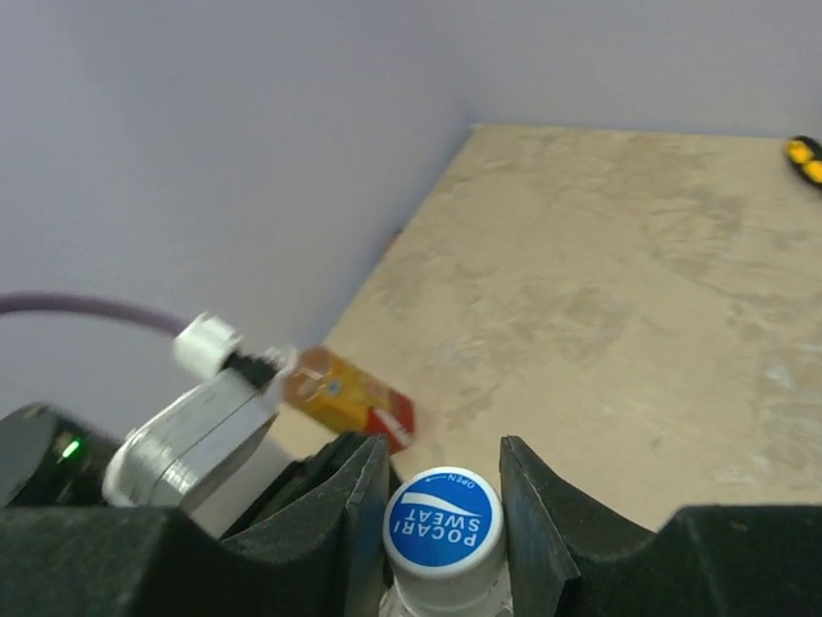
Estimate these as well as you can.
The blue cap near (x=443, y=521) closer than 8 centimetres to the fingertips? yes
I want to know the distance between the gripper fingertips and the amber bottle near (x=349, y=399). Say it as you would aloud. forty centimetres
